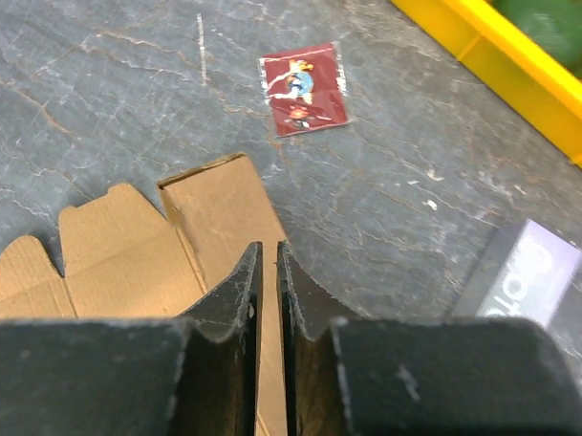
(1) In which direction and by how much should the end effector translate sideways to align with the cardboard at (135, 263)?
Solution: Left: 102 millimetres
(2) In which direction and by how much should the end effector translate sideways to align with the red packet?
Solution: Right: 30 millimetres
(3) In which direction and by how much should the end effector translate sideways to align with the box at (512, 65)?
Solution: Right: 183 millimetres
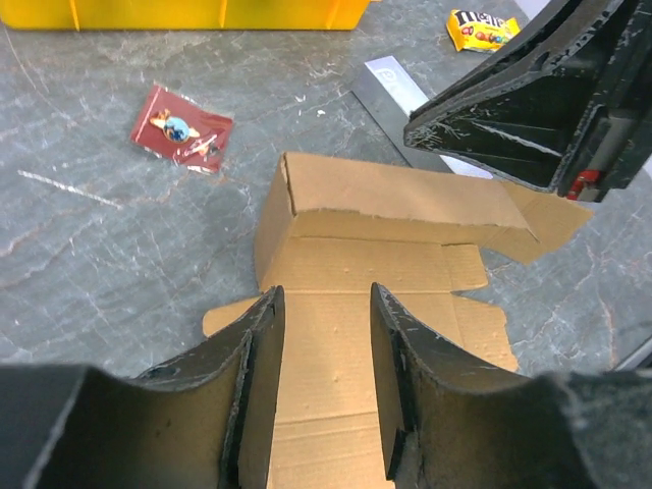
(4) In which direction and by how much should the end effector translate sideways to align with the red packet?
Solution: Left: 116 millimetres
